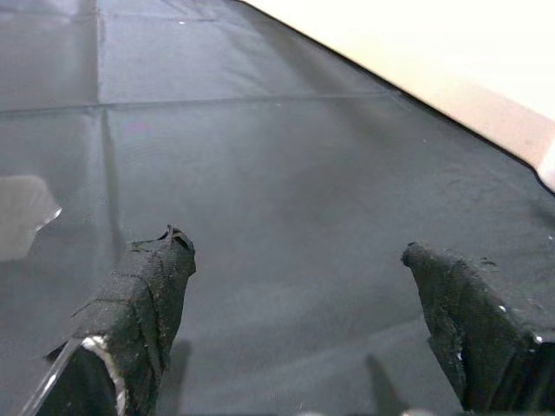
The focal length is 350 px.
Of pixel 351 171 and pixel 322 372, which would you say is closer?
pixel 322 372

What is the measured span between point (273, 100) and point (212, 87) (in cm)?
4.8

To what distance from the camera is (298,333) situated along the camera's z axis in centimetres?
13.4

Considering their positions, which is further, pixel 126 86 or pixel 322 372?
pixel 126 86

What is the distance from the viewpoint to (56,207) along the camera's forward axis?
0.155 metres

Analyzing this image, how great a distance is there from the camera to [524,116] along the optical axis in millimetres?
276

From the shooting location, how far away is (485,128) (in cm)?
29.0

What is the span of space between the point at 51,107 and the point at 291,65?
0.205 metres

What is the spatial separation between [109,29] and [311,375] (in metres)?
0.343

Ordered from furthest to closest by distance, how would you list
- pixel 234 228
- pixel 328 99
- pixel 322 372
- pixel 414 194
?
pixel 328 99, pixel 414 194, pixel 234 228, pixel 322 372

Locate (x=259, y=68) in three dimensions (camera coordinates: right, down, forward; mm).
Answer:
(-19, -127, 314)

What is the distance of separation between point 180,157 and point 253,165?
0.042 metres

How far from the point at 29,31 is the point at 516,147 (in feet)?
1.334

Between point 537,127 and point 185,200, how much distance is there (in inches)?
10.65

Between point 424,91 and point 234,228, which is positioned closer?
point 234,228

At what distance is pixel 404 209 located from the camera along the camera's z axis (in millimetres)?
197

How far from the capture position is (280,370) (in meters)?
0.122

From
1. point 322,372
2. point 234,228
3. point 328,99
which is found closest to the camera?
point 322,372

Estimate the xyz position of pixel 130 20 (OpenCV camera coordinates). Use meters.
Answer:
(-0.150, -0.190, 0.348)

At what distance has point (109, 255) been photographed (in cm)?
14.4

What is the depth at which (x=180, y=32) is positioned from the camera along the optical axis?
347 millimetres

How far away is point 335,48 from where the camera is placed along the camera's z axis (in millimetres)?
380

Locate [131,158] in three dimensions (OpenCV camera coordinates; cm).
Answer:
(-8.2, -2.8, 19.2)
